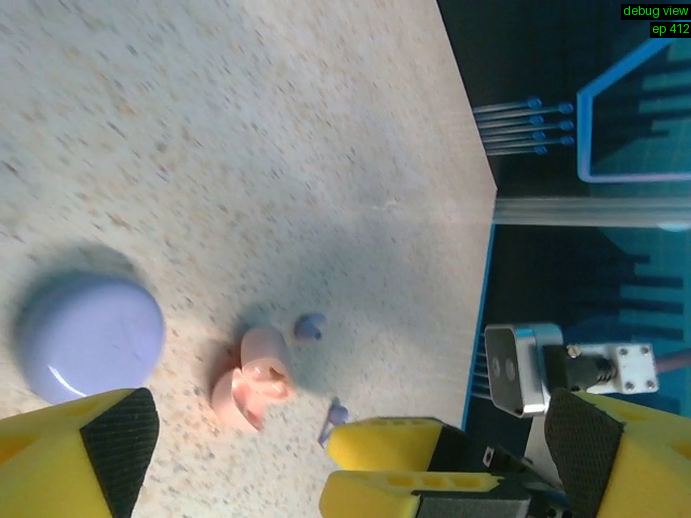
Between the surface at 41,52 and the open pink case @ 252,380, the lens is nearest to the surface at 41,52.
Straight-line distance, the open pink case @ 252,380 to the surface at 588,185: 72 centimeters.
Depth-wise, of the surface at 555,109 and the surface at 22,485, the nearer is the surface at 22,485.
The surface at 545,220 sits 80 centimeters from the camera.
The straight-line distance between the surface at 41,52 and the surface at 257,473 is 23 centimeters.
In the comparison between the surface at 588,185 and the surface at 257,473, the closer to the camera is the surface at 257,473.
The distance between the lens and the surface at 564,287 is 75 centimeters.
